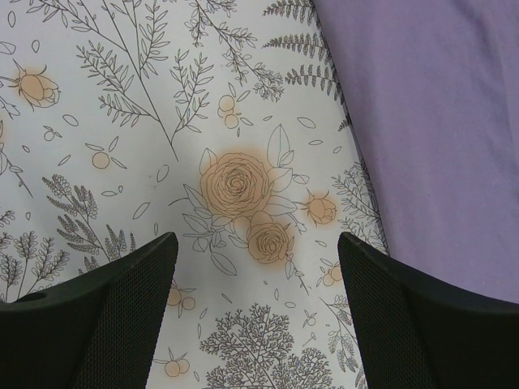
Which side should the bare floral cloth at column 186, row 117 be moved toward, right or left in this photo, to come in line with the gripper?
Right.
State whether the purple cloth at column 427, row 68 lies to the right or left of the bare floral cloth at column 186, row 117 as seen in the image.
Right.
